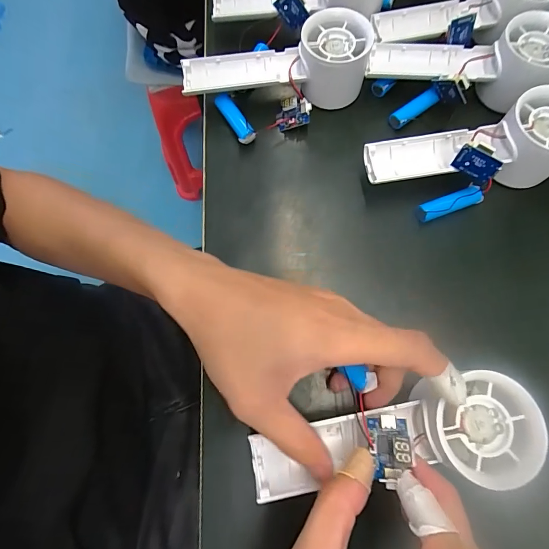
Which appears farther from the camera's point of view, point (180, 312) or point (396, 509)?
point (396, 509)

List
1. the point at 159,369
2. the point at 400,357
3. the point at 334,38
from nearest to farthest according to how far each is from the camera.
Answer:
the point at 400,357 → the point at 334,38 → the point at 159,369

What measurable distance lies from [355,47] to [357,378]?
9.93 inches

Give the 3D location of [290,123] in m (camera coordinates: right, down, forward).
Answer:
(0.014, -0.131, 0.301)

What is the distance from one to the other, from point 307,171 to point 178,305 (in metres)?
0.166

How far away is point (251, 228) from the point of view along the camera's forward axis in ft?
1.006

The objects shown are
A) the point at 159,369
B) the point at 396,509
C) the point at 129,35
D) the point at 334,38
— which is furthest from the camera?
the point at 129,35

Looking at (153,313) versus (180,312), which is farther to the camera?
(153,313)

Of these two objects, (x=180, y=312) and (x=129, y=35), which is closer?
(x=180, y=312)

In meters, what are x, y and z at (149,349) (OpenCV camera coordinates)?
(-0.142, 0.084, 0.420)

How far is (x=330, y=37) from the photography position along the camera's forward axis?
0.281m

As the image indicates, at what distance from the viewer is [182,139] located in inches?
36.53

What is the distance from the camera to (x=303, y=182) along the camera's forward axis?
0.298m

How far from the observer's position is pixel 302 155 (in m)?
0.305

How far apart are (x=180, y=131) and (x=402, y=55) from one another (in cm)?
72.1

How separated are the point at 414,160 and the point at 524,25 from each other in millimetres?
138

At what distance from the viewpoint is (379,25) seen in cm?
31.2

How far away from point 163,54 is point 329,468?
745 mm

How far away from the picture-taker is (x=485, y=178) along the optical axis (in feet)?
0.830

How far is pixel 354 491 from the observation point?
0.586 feet

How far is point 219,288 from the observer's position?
0.648ft

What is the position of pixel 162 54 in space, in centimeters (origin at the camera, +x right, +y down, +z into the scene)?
(-21.6, -42.4, 66.5)

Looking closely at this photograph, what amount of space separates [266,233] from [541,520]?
34.6 cm
